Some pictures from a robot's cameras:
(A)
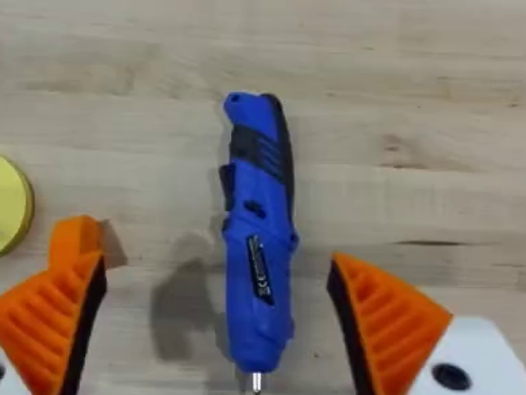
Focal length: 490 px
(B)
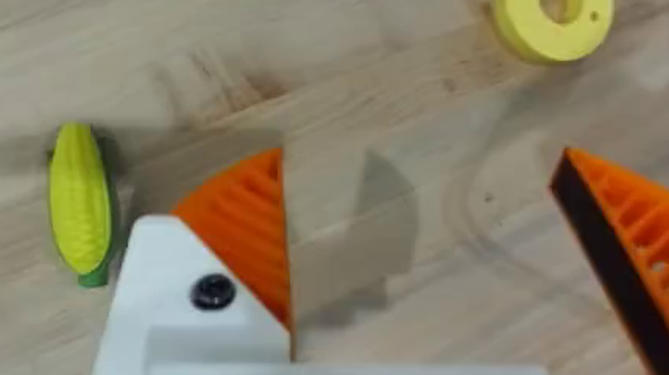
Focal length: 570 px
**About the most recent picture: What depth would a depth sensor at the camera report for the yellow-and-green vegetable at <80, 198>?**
31.4 cm

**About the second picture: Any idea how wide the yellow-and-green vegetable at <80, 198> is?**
3.4 cm

